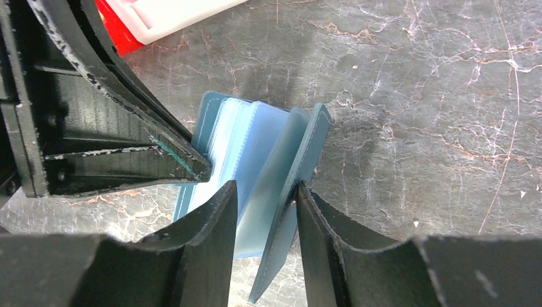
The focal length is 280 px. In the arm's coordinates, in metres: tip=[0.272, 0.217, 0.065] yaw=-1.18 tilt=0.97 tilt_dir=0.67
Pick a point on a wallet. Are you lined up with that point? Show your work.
Wallet: pixel (258, 141)
Going straight down, the gripper lands at: (270, 184)
Error right in the picture ~ -0.004 m
Error up in the picture ~ 0.024 m
Picture right, in the arm's axes = (cos(yaw), sin(yaw)) = (cos(-1.18), sin(-1.18)) = (0.381, -0.925)
Picture up, in the arm's axes = (-sin(yaw), cos(yaw)) = (0.925, 0.381)
Move = error right * picture right + error up * picture up = -0.004 * (0.381, -0.925) + 0.024 * (0.925, 0.381) = (0.021, 0.013) m
Goal = tip + move = (0.272, 0.217) + (0.021, 0.013) = (0.293, 0.230) m
Distance to move = sqrt(0.021**2 + 0.013**2) = 0.025 m
Lined up (within 0.02 m)? 0.025 >= 0.02, so no
